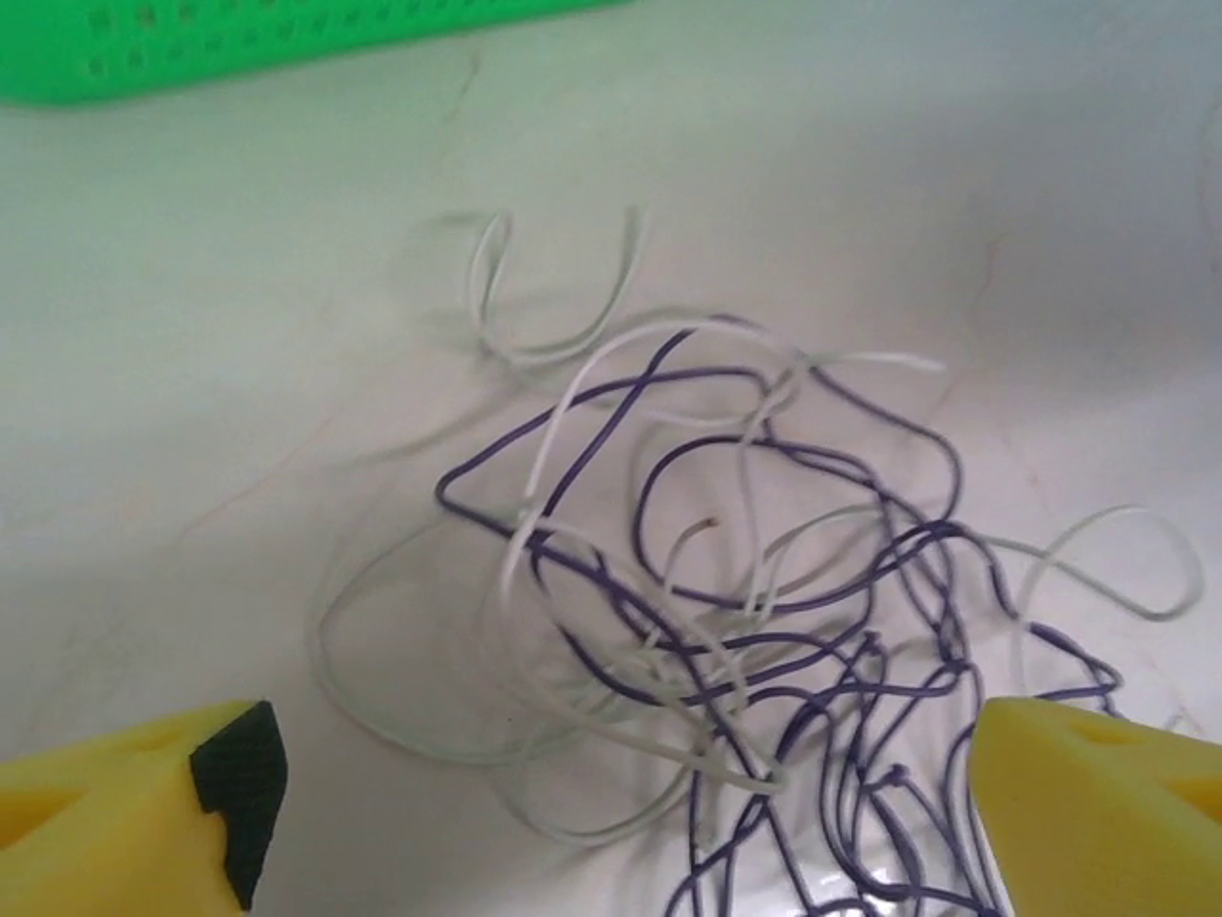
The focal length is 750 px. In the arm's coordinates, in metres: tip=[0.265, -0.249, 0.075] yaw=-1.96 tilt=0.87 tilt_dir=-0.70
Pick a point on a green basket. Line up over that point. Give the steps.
Green basket: at (65, 48)
Where the gripper would land: (522, 739)
Offset right in the picture ≈ -0.094 m
Offset up in the picture ≈ 0.116 m
Picture right, in the arm's axes = (cos(yaw), sin(yaw)) = (cos(-1.96), sin(-1.96)) = (-0.379, -0.925)
Picture up, in the arm's axes = (-sin(yaw), cos(yaw)) = (0.925, -0.379)
Move = offset right × picture right + offset up × picture up = -0.094 × (-0.379, -0.925) + 0.116 × (0.925, -0.379) = (0.143, 0.043) m
Goal = tip + move = (0.265, -0.249) + (0.143, 0.043) = (0.408, -0.206) m
Length of the move = √(0.143² + 0.043²) = 0.149 m
Already lined up (within 0.02 m)? 0.149 ≥ 0.02, so no
